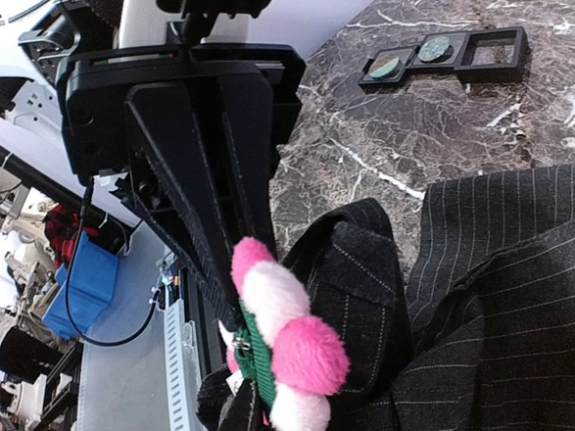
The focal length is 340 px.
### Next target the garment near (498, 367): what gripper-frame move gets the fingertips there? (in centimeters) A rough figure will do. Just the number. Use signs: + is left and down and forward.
-11, 4, 3

